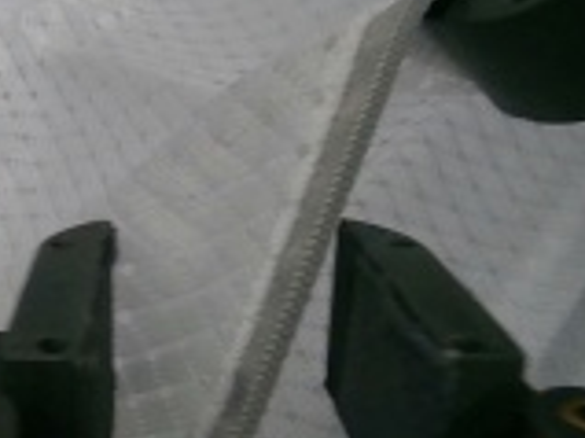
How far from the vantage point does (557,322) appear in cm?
15.4

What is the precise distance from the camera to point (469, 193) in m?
0.167

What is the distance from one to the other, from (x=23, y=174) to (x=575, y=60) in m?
0.115

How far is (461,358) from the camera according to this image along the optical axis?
0.072 meters

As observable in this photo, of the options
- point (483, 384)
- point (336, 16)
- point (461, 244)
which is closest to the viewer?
point (483, 384)

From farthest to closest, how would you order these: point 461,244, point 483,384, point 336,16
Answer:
point 336,16 → point 461,244 → point 483,384

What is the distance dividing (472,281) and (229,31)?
0.082 meters

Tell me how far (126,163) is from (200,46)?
0.037 meters

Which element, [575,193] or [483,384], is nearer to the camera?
[483,384]

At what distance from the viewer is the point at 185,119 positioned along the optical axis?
17.9 centimetres

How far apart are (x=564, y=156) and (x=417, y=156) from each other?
28 millimetres

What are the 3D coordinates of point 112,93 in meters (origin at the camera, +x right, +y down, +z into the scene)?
(-0.042, -0.029, 0.182)

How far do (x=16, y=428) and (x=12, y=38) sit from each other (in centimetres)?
15.0

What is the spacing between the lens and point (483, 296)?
0.510ft

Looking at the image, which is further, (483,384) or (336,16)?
(336,16)

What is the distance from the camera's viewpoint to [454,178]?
0.169m

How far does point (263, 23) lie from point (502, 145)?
6.2 cm

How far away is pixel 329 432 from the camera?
14.1cm

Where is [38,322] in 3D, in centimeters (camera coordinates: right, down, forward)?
(-2.5, 1.0, 7.6)

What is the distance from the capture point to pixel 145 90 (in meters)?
0.183

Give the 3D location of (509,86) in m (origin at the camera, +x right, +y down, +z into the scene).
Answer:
(0.026, -0.016, 0.105)

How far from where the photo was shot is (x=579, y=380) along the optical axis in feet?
0.487
